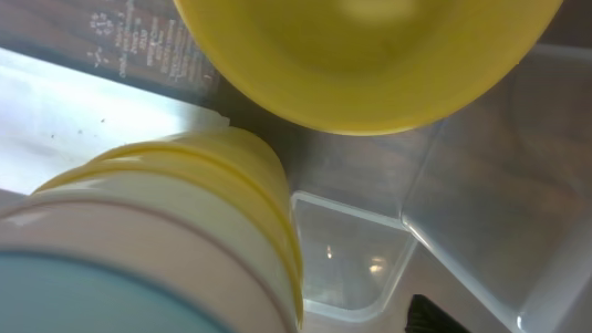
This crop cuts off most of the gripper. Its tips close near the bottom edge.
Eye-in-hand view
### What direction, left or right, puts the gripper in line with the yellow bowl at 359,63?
right

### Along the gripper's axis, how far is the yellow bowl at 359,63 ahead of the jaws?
~3.7 inches

